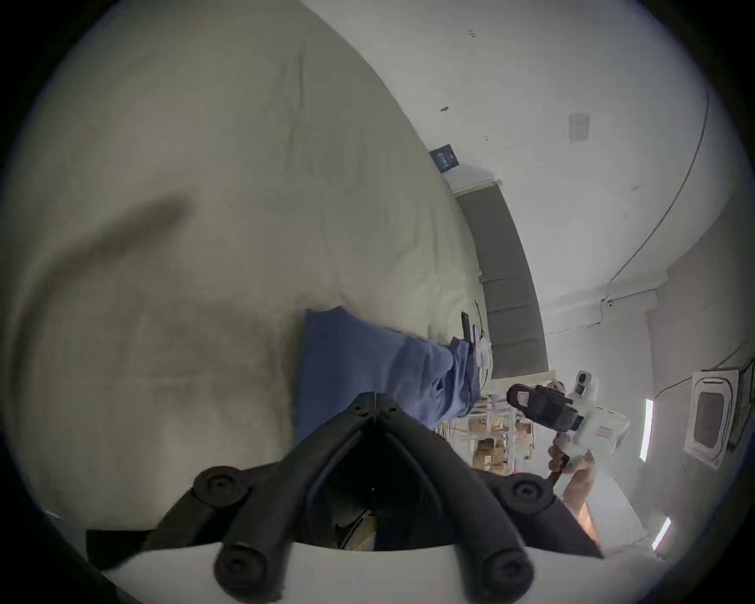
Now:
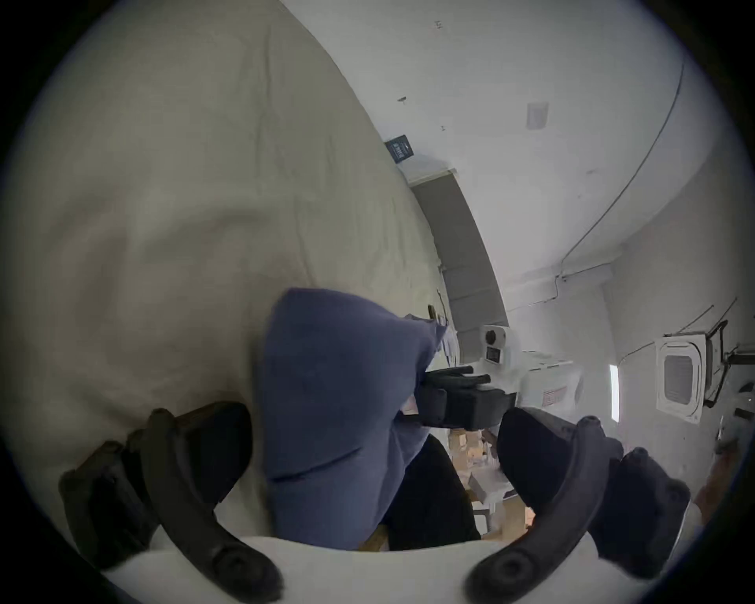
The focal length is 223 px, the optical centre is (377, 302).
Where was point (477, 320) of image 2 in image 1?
[513, 335]
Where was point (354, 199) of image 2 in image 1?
[384, 198]
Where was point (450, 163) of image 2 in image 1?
[495, 174]
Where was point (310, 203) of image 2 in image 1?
[335, 195]
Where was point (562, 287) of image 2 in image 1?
[607, 312]
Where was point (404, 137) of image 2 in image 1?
[448, 146]
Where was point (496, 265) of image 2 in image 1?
[542, 284]
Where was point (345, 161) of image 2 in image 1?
[378, 164]
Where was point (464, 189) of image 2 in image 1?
[509, 201]
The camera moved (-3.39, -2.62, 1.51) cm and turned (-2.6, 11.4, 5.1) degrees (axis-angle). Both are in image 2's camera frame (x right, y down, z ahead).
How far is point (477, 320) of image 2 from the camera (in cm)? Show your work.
In image 1: (513, 335)
Lens distortion: too large to triangulate
Depth ≈ 102.5 cm
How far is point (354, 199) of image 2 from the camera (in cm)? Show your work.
In image 1: (384, 198)
Lens distortion: too large to triangulate
Depth ≈ 27.9 cm
